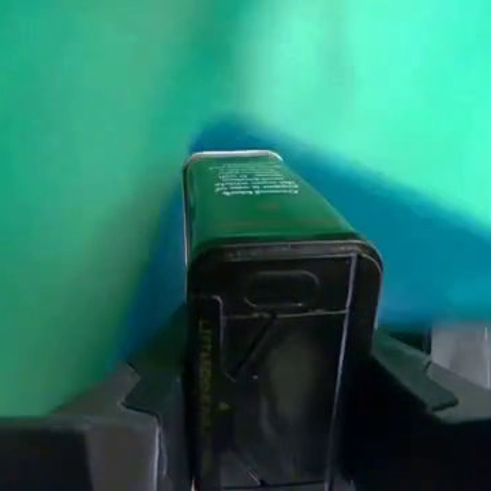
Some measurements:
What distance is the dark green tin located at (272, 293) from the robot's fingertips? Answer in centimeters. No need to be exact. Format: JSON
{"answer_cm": 4}
